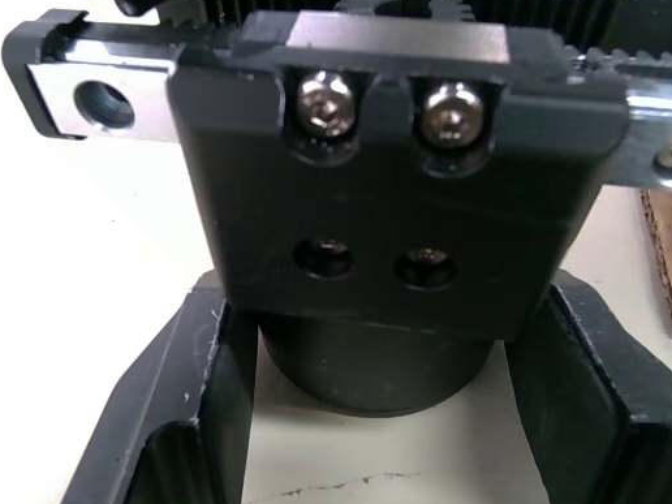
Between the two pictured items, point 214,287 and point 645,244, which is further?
point 645,244

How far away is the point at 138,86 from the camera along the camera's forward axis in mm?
55

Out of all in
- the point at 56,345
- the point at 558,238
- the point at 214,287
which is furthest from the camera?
the point at 56,345

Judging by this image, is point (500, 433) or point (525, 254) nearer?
point (525, 254)

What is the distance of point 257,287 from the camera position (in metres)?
0.06

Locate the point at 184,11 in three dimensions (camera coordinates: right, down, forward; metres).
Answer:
(-0.018, -0.029, 0.062)

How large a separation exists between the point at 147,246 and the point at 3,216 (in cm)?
3.7

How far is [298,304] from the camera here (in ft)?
0.19

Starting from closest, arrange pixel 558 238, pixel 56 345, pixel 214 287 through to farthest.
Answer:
pixel 558 238
pixel 214 287
pixel 56 345

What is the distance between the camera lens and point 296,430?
0.09 m

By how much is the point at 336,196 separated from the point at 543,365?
4.1cm

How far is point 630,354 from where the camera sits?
2.46 inches

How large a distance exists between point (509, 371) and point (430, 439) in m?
0.02

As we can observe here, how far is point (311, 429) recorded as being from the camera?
8.9 cm

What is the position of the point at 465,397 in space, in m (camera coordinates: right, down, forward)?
(0.023, 0.026, 0.093)

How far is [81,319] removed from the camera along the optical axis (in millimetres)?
101

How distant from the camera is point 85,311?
0.10 m

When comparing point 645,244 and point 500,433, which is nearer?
point 500,433

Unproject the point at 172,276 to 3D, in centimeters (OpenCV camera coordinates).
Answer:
(-3.4, 0.5, 10.7)

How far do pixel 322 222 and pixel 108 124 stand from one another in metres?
0.03

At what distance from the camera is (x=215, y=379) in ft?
0.20

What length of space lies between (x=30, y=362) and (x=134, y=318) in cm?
1.9
